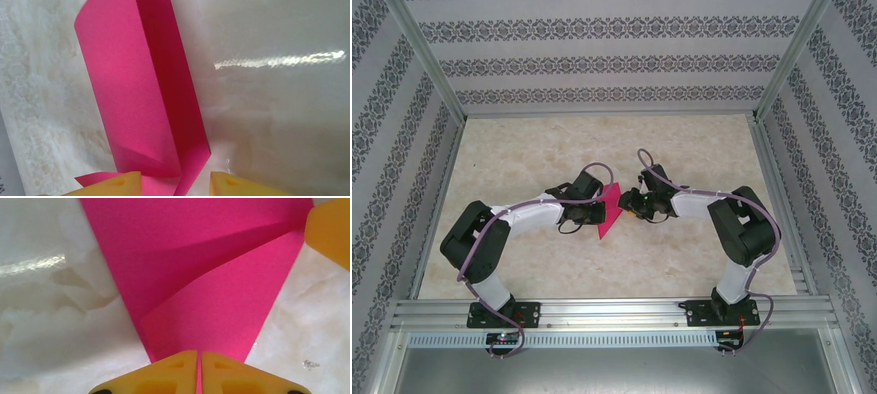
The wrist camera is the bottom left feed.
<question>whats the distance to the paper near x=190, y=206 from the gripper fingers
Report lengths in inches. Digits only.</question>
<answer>2.7</answer>
